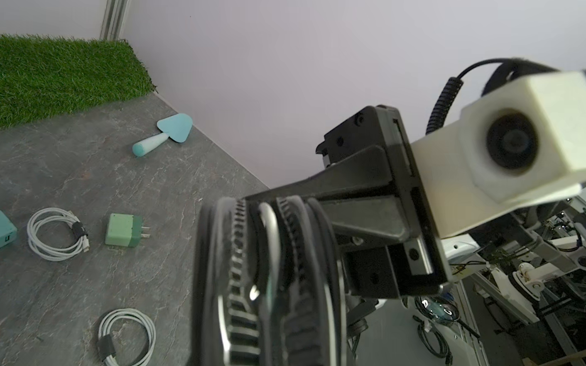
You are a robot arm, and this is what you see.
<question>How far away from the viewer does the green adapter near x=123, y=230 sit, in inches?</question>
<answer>It's about 15.5 in away.</answer>
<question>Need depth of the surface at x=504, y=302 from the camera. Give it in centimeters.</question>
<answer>114.3 cm.</answer>
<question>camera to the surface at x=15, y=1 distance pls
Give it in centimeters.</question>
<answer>It's 46.5 cm away.</answer>
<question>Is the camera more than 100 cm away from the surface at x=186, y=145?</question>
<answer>no</answer>
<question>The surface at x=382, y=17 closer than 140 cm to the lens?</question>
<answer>yes</answer>
